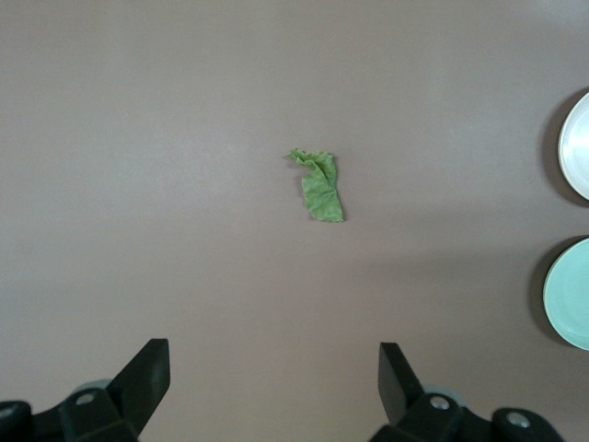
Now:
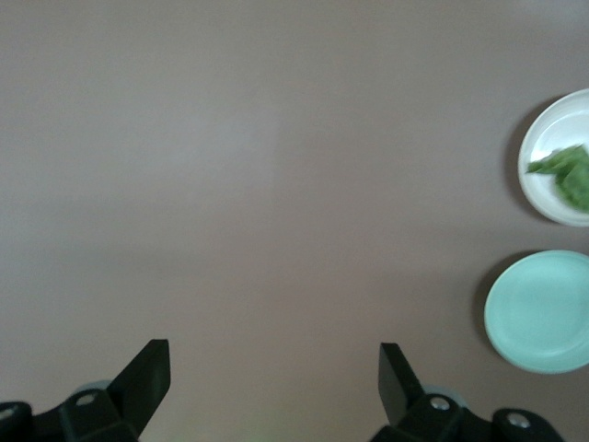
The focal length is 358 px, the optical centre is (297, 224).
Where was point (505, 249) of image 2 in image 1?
[554, 237]
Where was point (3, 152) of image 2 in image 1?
[26, 203]
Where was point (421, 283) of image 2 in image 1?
[477, 281]
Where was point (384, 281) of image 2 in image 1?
[442, 284]
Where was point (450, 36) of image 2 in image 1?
[479, 40]
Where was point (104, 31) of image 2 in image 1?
[128, 66]
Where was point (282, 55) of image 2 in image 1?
[317, 74]
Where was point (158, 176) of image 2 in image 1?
[200, 208]
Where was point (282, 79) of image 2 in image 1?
[319, 97]
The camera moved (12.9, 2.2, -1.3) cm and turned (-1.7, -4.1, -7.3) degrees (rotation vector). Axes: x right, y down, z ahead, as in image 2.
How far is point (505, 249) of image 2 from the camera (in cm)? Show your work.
Same point in image 1: (554, 237)
Lens distortion: small
Corrected for the turn = (554, 237) rotated by (1.7, 4.1, 7.3) degrees = (591, 263)
Parallax in x = 591 − 505 = 86 px
Pixels from centre = 591 − 297 = 294 px
Depth = (focal length × move right − pixels from centre × move ahead) ÷ parallax = (358 × 12.9 − 294 × (-1.3)) ÷ 86 = (4618.2 − (-382.2)) ÷ 86 = 5000.4 ÷ 86 = 58.1 cm
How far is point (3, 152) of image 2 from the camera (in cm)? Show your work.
Same point in image 1: (26, 203)
Lens distortion: small
Corrected for the turn = (26, 203) rotated by (1.7, 4.1, 7.3) degrees = (69, 162)
Parallax in x = 69 − 3 = 66 px
Pixels from centre = 69 − 297 = -228 px
Depth = (focal length × move right − pixels from centre × move ahead) ÷ parallax = (358 × 12.9 − (-228) × (-1.3)) ÷ 66 = (4618.2 − 296.4) ÷ 66 = 4321.8 ÷ 66 = 65.5 cm
